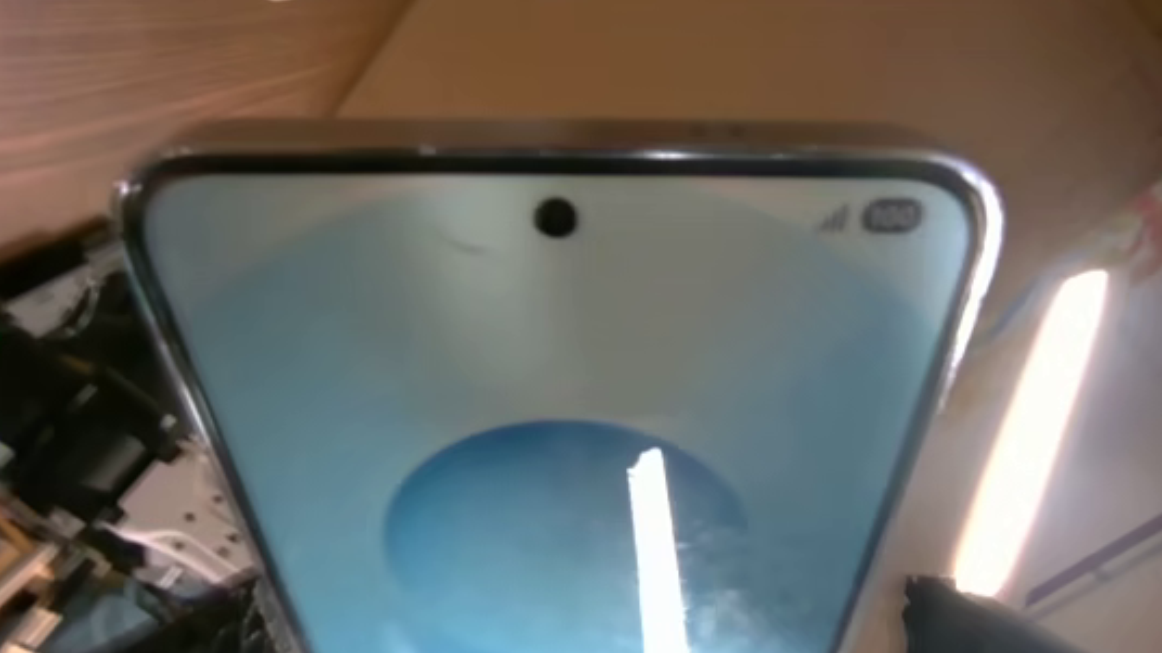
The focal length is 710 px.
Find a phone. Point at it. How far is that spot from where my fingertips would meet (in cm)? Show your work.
Where the fingertips would meet: at (603, 605), depth ≈ 9.5 cm
Phone: at (562, 346), depth ≈ 7.2 cm
Forward = object depth - fingertip depth = 7.2 - 9.5 = -2.3 cm
Right of the fingertips ≈ -0.4 cm
Down from the fingertips ≈ -3.5 cm
Distance = √(forward² + right² + down²) = √((-2.3)² + (-0.4)² + (-3.5)²) = 4.2 cm
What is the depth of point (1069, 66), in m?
0.764
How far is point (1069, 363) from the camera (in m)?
1.653
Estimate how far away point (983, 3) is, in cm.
74.3
